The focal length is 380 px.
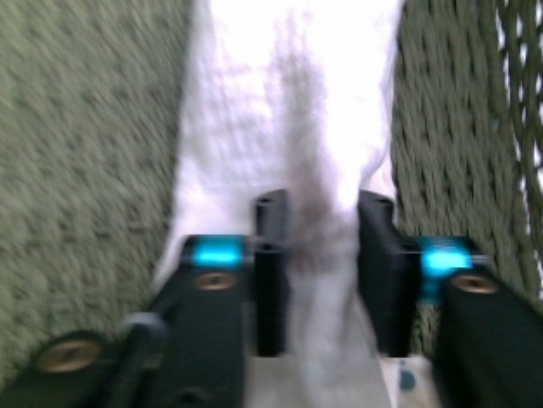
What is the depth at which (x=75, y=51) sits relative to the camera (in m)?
0.129

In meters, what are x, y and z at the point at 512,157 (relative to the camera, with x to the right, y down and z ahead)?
(0.093, -0.018, 0.141)

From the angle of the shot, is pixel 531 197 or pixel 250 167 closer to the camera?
pixel 250 167

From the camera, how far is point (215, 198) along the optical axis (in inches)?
4.36

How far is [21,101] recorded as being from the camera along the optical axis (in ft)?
0.410

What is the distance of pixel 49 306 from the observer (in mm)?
121

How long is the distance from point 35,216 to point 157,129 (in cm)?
4.8

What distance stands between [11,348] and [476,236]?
6.34 inches

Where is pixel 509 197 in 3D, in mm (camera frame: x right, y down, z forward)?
(91, -3, 140)

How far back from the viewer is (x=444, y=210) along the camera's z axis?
0.137 meters

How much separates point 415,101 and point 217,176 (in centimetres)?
8.2

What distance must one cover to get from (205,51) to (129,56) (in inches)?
1.36

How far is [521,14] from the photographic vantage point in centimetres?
13.2

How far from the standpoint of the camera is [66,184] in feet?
0.409

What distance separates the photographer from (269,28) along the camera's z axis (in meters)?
0.111

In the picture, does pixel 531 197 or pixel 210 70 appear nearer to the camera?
pixel 210 70

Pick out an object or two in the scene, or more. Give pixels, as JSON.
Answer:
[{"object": "white cloth", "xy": [299, 101]}]
